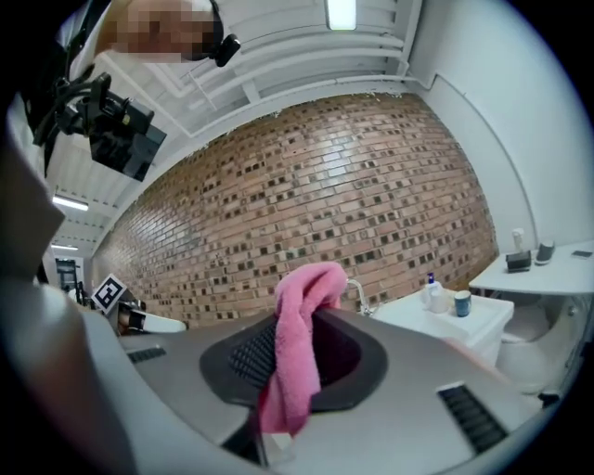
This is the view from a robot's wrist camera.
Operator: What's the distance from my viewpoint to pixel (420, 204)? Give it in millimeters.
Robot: About 703 mm.
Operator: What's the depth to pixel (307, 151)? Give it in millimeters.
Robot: It's 883 mm away.
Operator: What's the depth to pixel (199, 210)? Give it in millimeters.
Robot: Approximately 980 mm.
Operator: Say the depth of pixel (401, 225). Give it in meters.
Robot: I'd estimate 0.714 m.
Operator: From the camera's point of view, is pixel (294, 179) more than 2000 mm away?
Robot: no
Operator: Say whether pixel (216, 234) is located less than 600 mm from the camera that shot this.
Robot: no
